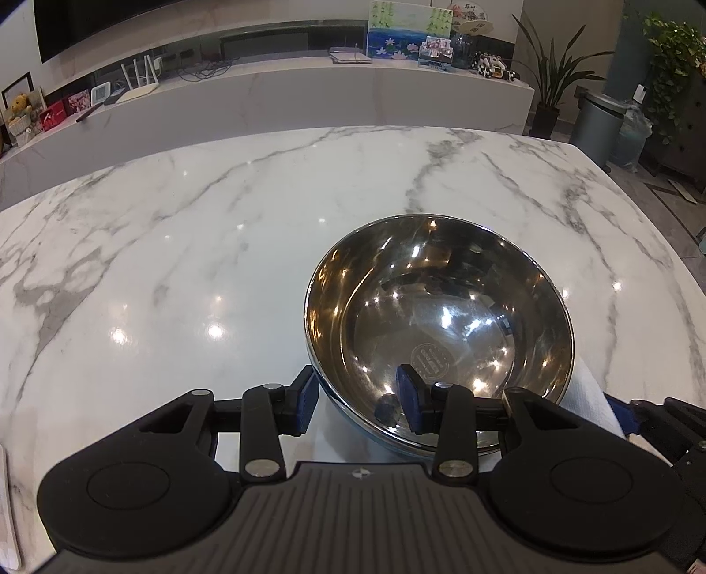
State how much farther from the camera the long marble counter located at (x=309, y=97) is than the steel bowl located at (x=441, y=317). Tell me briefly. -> Approximately 95.7 cm.
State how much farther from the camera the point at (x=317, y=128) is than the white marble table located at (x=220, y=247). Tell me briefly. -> Approximately 15.4 cm.
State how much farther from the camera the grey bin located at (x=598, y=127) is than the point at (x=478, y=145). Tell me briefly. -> Approximately 74.5 cm.
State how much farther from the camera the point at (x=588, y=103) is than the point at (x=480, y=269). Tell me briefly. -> Approximately 96.4 cm.
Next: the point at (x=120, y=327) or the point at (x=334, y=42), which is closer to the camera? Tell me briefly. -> The point at (x=120, y=327) is nearer the lens.
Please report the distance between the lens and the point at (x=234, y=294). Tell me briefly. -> Looks like 23.0 cm.
